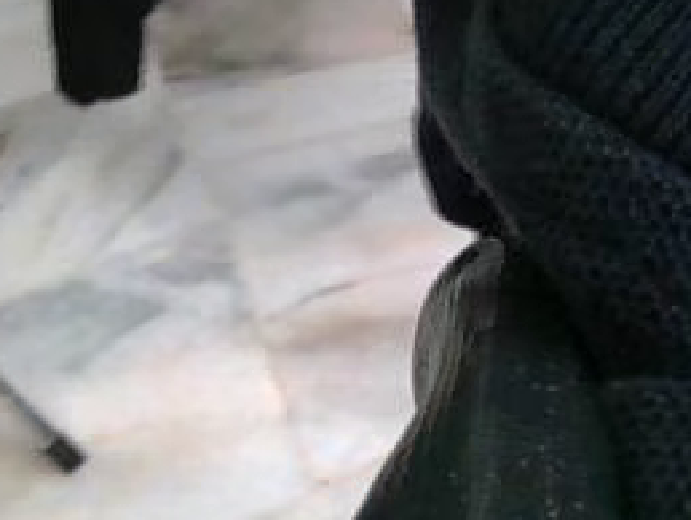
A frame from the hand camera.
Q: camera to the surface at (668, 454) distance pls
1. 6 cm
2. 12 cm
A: 1. 6 cm
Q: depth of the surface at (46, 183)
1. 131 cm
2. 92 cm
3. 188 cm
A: 1. 131 cm
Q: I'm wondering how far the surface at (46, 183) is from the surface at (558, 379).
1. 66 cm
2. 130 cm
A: 2. 130 cm
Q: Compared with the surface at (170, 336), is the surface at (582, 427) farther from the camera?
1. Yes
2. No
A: 2. No
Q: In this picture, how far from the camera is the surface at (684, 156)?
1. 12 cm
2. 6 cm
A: 2. 6 cm
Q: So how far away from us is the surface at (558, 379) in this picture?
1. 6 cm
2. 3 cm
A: 1. 6 cm
